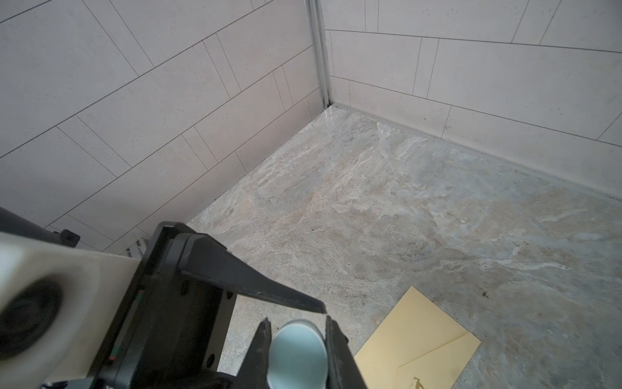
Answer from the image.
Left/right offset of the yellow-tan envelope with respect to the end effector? 0.191 m to the right.
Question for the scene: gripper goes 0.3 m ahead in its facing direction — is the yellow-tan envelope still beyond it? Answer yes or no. No.
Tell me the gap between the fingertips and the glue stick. 0.015 m.
